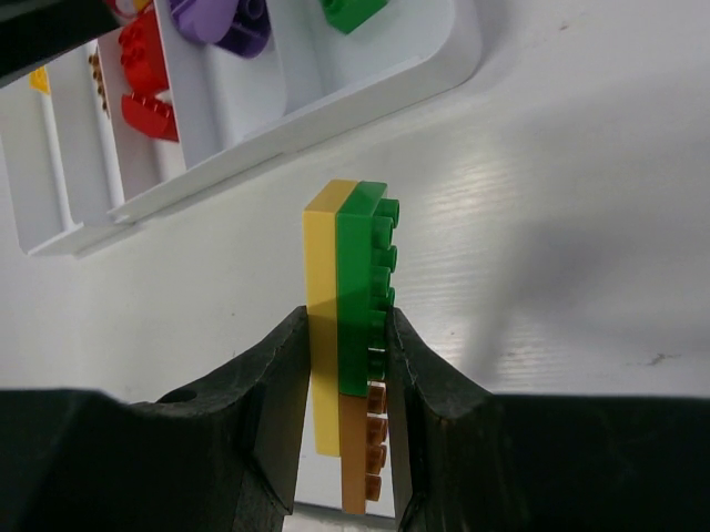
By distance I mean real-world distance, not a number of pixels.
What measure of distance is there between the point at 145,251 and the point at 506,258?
1.045 feet

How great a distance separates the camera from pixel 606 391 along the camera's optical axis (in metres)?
0.204

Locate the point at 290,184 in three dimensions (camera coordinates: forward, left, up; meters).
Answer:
(0.297, 0.050, 0.054)

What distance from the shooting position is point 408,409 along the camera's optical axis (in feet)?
0.214

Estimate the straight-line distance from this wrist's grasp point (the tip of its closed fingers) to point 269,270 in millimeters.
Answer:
176

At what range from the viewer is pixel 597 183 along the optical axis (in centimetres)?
20.0

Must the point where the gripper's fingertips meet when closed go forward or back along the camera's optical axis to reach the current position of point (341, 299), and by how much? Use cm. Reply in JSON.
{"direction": "back", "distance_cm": 1.9}

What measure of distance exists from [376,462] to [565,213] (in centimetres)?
14.3

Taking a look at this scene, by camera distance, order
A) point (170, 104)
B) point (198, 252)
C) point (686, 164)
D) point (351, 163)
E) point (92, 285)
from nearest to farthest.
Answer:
point (686, 164) < point (351, 163) < point (170, 104) < point (198, 252) < point (92, 285)

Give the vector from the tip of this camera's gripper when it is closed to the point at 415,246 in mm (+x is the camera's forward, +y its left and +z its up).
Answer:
(102, -35, 28)

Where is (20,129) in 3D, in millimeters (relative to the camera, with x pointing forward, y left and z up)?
(457, 365, 143)

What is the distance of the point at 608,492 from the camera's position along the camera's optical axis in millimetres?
29

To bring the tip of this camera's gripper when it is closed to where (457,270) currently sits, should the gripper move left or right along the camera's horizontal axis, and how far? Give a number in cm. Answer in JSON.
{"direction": "right", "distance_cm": 5.7}

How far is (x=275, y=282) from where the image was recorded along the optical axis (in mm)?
311

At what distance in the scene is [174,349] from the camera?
1.249 feet

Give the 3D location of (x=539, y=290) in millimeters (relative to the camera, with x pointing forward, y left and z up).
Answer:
(217, -88, -14)

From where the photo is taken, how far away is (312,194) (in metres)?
0.287

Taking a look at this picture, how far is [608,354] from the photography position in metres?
0.203

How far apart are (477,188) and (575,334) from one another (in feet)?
0.287

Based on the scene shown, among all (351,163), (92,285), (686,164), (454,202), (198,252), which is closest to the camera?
(686,164)

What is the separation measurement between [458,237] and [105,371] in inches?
15.79

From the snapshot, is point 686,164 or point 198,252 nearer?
point 686,164

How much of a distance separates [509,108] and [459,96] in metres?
0.028

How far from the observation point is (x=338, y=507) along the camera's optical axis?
0.974 ft

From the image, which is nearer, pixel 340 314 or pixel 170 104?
pixel 340 314

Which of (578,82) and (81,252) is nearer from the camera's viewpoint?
(578,82)
